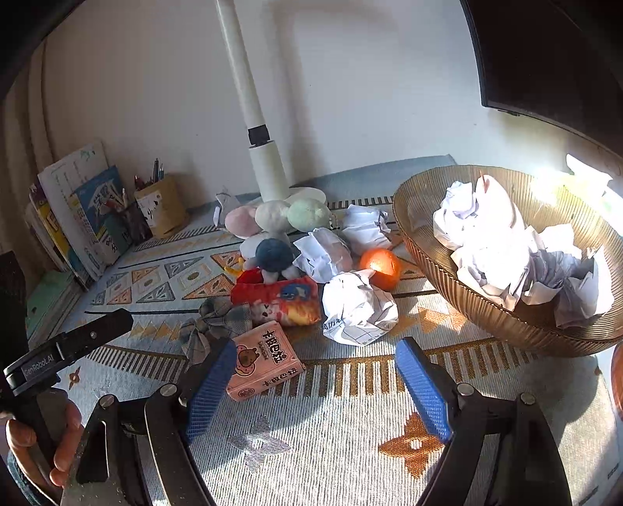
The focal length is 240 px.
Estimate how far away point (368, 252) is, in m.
0.204
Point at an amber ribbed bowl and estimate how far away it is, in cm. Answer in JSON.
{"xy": [517, 322], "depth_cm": 8.0}
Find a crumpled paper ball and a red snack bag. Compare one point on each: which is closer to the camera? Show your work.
Crumpled paper ball: at (356, 311), depth ≈ 17.0 cm
Red snack bag: at (280, 299), depth ≈ 19.9 cm
Comparison: 17.0 < 19.9
Closer: crumpled paper ball
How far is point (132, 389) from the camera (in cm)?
16.9
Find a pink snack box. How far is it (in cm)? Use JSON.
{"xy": [264, 359], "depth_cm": 15.9}
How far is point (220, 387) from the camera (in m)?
0.086
